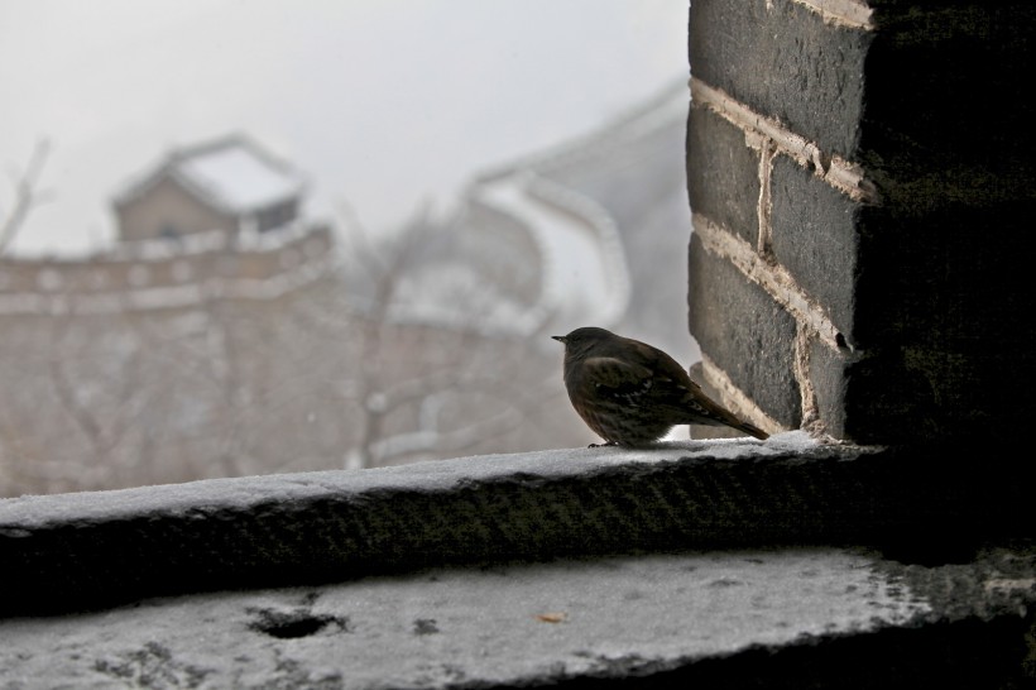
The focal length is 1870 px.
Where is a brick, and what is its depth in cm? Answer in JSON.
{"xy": [744, 335], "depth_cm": 130.5}
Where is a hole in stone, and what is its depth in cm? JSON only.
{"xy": [293, 623], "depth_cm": 108.7}
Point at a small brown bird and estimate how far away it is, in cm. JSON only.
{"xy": [634, 391], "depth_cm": 130.4}
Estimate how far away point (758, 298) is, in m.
1.27
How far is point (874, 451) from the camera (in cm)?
115.8
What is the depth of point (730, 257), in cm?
131.1
